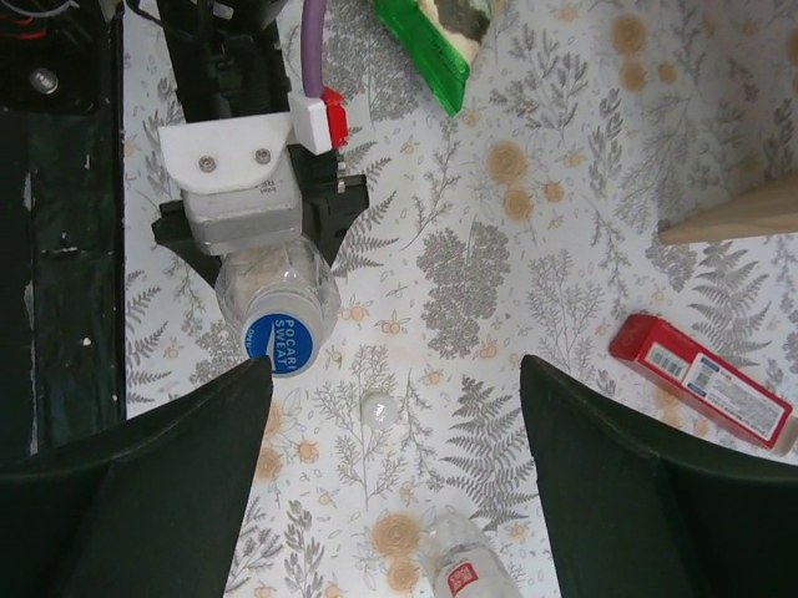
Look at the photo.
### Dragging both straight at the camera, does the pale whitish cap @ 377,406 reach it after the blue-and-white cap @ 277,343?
Yes.

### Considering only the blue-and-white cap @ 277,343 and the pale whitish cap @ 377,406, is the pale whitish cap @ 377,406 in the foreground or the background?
The background.

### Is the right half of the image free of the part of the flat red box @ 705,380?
No.

